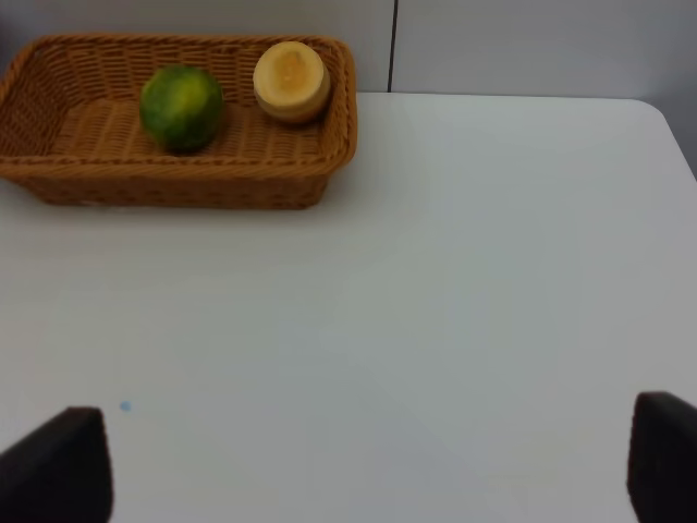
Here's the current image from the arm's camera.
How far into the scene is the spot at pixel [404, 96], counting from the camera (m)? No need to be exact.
~0.65 metres

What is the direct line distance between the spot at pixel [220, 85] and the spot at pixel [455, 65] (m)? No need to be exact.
~0.22 metres

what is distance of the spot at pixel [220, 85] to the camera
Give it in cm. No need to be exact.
~62 centimetres

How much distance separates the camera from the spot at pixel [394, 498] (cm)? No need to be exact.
~37 centimetres

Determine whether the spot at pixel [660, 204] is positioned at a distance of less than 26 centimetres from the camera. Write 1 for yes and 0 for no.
0

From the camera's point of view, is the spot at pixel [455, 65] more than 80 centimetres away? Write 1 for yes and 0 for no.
0

